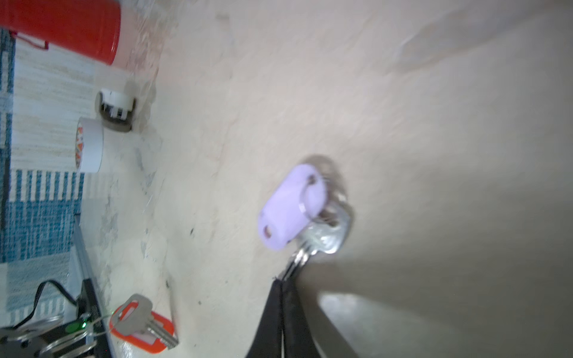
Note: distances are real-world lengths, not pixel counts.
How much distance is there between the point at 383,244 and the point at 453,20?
7.3cm

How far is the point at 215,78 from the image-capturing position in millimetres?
143

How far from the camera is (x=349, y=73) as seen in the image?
84 millimetres

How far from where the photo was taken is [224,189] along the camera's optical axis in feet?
0.44

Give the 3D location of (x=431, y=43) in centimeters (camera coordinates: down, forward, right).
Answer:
(-4.2, 6.8, 5.0)

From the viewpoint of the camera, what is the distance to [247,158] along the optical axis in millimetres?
121

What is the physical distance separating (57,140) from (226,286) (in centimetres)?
58.9

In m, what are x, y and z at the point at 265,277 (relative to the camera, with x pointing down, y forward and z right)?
(0.051, 0.110, -0.010)

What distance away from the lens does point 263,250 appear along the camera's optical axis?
0.11 metres

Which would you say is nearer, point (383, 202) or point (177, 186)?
point (383, 202)

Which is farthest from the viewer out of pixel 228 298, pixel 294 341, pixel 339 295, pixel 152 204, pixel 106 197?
pixel 106 197

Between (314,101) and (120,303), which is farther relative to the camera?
(120,303)

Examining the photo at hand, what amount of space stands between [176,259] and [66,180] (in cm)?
54.0

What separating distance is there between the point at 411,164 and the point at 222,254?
0.12 metres

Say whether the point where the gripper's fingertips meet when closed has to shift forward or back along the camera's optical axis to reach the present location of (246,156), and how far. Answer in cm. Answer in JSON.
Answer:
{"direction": "forward", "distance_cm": 2.6}

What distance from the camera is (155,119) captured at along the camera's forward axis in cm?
20.7

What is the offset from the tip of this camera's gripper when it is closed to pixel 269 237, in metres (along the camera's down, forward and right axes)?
(-0.022, 0.007, -0.008)

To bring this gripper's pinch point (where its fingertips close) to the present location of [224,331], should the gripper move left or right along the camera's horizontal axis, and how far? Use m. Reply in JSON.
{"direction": "left", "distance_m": 0.039}

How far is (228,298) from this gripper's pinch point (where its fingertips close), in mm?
53

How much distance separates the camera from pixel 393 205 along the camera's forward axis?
73 mm

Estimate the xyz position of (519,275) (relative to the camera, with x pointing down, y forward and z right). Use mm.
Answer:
(25, 54, 64)

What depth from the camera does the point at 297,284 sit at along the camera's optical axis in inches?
3.81

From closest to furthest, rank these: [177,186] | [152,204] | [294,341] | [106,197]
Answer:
[294,341] → [177,186] → [152,204] → [106,197]

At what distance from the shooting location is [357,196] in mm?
81

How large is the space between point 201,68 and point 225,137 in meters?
0.06

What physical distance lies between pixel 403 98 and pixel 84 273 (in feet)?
1.95

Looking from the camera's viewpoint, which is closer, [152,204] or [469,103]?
[469,103]
